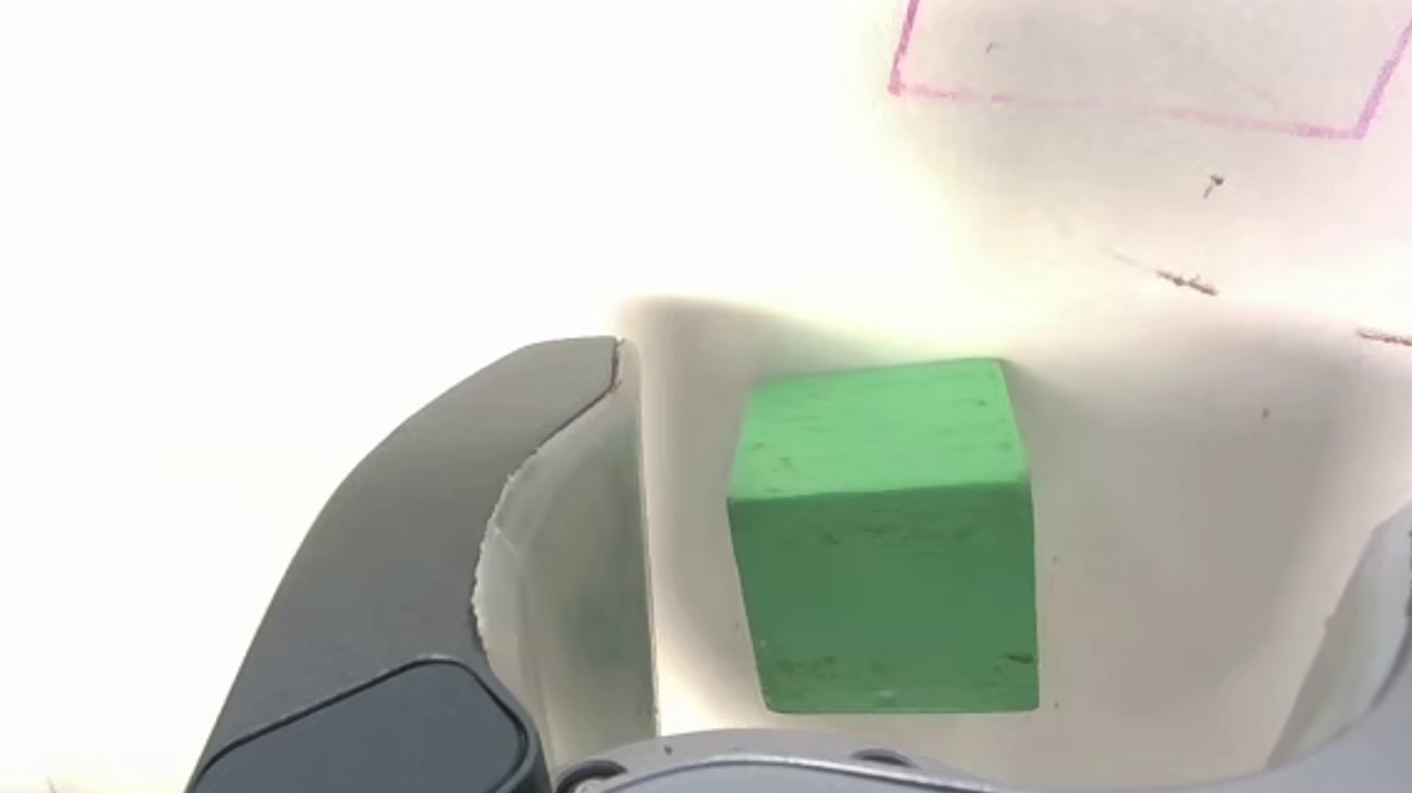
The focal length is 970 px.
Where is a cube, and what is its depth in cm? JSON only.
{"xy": [886, 533], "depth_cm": 12.7}
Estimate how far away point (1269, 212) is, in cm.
13.9
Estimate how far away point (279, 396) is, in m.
0.193
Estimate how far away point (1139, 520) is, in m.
0.166
